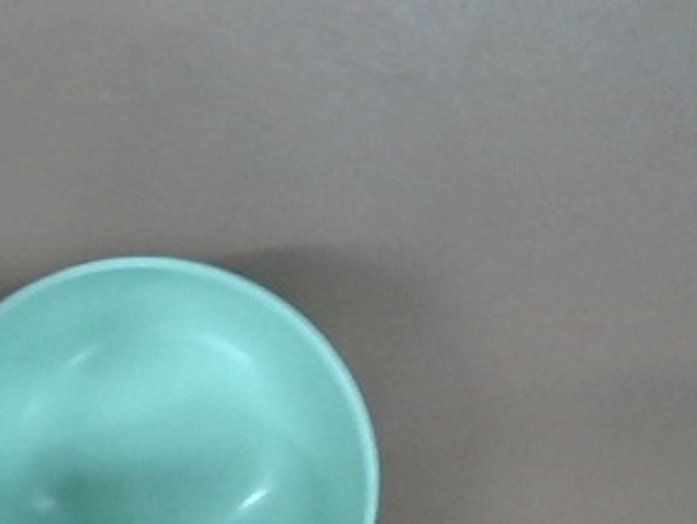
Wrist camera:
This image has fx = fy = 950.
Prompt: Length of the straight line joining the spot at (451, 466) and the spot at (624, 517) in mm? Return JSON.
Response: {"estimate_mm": 61}

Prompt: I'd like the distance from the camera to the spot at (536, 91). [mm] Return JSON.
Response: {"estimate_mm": 308}

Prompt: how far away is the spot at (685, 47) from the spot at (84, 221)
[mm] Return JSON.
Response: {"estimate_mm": 202}

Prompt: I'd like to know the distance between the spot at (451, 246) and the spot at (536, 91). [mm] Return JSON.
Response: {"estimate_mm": 57}

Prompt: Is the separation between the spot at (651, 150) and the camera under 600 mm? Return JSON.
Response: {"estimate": true}

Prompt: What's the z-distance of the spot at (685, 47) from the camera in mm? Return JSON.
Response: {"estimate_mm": 310}

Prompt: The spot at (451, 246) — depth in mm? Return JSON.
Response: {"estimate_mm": 312}

